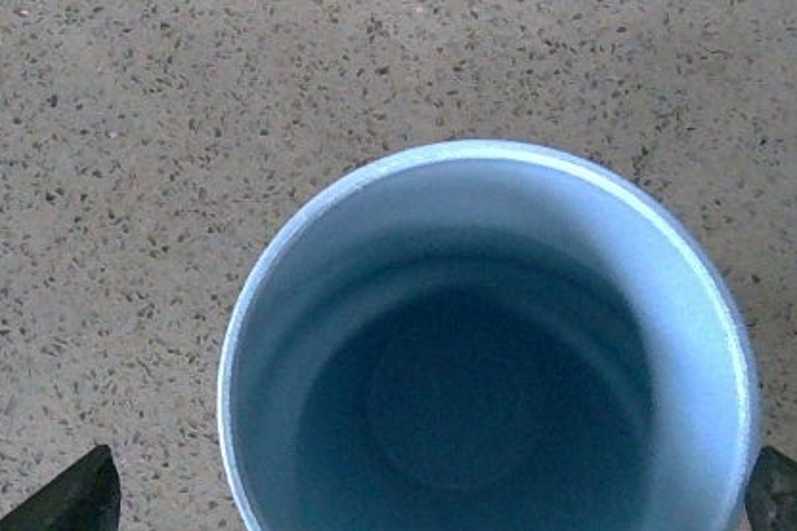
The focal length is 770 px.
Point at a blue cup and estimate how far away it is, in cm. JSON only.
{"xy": [490, 390], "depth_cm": 21.2}
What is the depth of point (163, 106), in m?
0.235
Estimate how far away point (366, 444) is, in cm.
20.4
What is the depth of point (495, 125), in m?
0.224
